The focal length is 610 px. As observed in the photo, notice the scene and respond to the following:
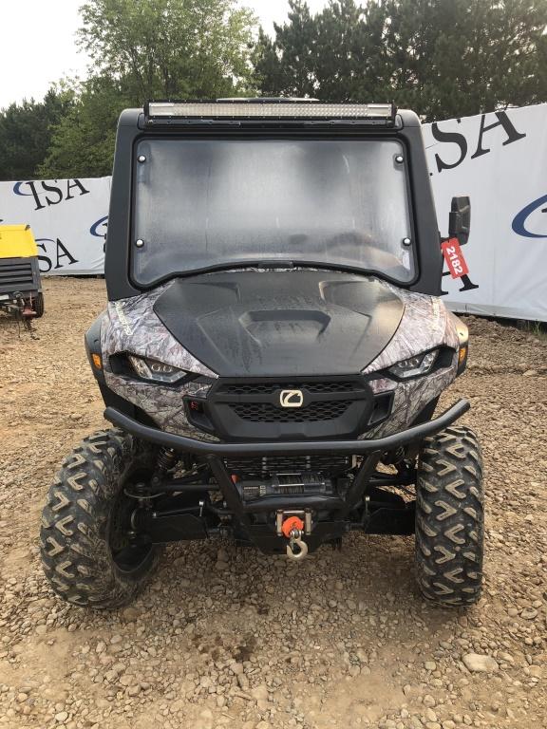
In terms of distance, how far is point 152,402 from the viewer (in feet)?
7.81

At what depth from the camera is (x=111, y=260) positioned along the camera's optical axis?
9.41ft

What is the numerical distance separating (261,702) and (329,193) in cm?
228

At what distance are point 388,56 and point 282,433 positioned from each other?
27725 millimetres

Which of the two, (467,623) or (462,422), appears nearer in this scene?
(467,623)

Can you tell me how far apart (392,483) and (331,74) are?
92.2 ft

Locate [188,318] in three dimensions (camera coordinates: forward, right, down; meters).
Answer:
(2.47, -0.34, -0.19)

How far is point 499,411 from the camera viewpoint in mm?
5465

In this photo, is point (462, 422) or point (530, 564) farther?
point (462, 422)

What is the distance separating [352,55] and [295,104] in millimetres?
26772

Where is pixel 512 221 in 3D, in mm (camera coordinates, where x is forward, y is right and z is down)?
(8250, 3239, -1938)

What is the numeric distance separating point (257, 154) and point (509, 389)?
4.10 metres

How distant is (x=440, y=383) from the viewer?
2.45 metres

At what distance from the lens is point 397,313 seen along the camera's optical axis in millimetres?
2531

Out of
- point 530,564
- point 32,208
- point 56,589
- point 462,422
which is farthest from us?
point 32,208

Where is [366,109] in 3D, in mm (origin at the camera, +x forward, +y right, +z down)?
(2951, 449, -1237)

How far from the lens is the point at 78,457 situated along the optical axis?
2611 mm

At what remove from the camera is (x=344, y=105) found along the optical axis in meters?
2.93

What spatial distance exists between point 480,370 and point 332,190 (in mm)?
4309

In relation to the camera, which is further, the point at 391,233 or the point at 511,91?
the point at 511,91

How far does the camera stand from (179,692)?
243 cm

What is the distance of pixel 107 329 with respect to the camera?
8.50 feet

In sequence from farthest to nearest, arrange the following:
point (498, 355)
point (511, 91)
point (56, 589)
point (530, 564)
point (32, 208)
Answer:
point (511, 91)
point (32, 208)
point (498, 355)
point (530, 564)
point (56, 589)
